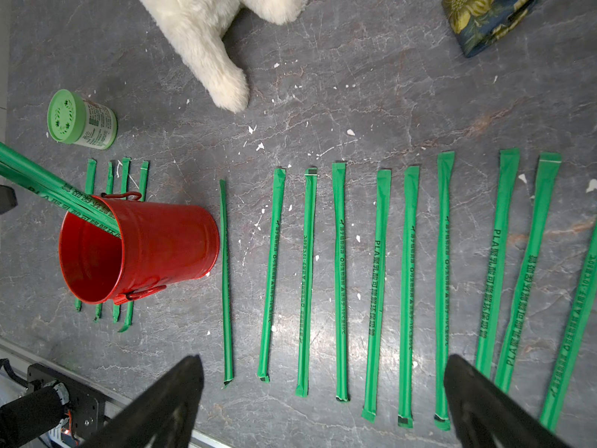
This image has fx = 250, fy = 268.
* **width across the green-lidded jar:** 5.9 cm
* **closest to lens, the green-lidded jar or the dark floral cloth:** the dark floral cloth
